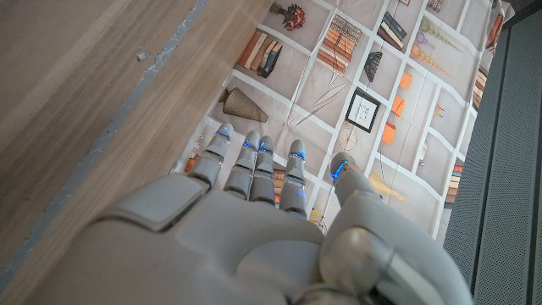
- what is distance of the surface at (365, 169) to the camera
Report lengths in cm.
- 54.4 centimetres.
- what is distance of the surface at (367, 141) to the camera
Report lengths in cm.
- 55.6 centimetres.
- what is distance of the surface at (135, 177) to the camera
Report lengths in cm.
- 28.6 centimetres.
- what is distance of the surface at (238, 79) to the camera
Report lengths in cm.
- 49.1 centimetres.
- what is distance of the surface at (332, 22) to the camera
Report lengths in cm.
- 58.8 centimetres.
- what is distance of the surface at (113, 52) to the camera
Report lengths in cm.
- 15.8 centimetres.
